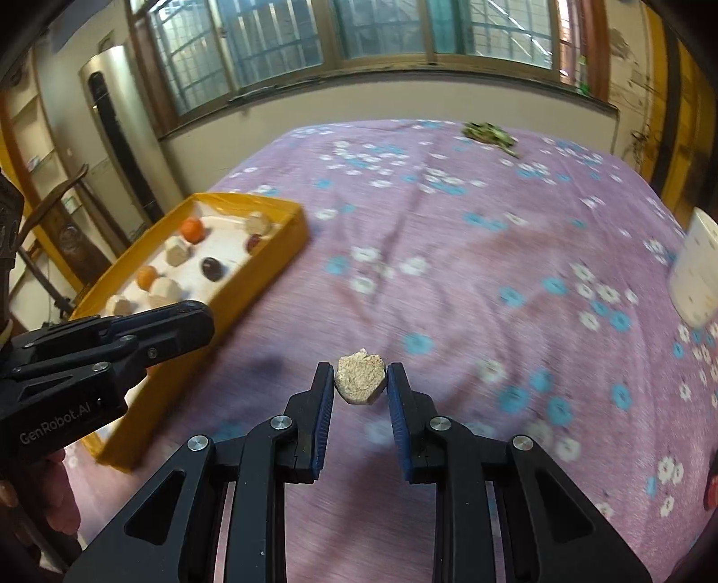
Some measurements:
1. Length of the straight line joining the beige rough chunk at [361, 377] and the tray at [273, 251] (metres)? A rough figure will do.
0.17 metres.
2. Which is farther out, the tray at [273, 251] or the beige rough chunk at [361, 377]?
The tray.
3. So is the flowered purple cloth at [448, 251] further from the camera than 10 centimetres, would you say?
Yes.
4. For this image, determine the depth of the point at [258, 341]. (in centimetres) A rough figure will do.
21 centimetres.
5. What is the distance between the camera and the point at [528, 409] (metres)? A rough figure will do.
0.14 metres.
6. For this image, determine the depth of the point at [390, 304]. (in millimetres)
211 millimetres.
